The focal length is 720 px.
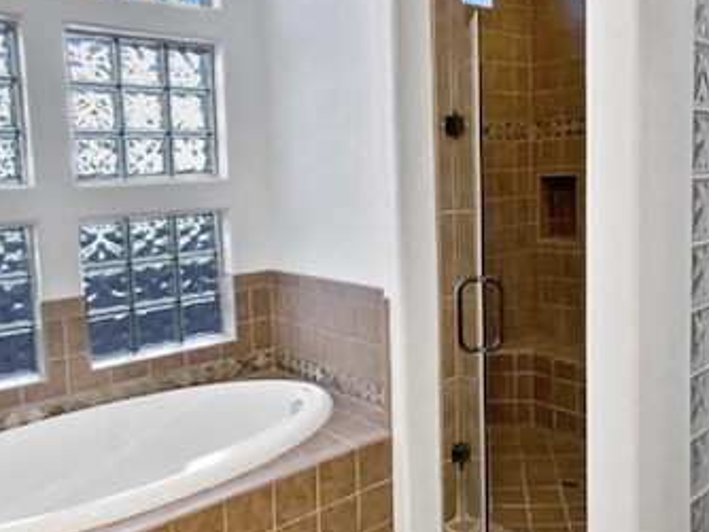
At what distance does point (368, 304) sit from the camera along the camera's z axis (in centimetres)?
270

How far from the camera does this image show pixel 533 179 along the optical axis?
3.92 meters

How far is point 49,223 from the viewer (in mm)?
2904

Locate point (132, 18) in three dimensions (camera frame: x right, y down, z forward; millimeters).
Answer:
(-822, -934, 3062)

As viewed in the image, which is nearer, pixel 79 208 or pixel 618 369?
pixel 618 369

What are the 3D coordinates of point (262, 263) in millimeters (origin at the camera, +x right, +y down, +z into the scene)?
(-397, 2, 3374)

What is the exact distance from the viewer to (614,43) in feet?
5.75

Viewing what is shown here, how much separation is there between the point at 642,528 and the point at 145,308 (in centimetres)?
219

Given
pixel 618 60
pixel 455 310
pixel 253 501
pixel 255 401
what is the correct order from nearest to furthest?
pixel 618 60 < pixel 253 501 < pixel 455 310 < pixel 255 401

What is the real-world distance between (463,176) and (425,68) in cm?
37

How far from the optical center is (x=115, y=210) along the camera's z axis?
3050 mm

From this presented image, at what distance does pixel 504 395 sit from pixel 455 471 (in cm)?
112

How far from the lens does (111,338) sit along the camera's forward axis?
3094 mm

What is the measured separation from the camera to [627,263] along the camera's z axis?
1.75m

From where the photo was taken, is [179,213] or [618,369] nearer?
[618,369]

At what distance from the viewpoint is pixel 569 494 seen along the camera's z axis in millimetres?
2829

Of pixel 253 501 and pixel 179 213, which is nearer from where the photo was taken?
pixel 253 501

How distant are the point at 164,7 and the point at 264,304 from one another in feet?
4.12

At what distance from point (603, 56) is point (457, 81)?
0.74 m

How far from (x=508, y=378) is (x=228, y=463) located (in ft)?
5.99

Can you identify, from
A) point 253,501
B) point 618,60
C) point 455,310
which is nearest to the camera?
point 618,60

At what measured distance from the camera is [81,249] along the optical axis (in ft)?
9.90

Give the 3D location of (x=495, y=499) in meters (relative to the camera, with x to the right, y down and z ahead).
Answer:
(0.58, 0.96, 2.84)
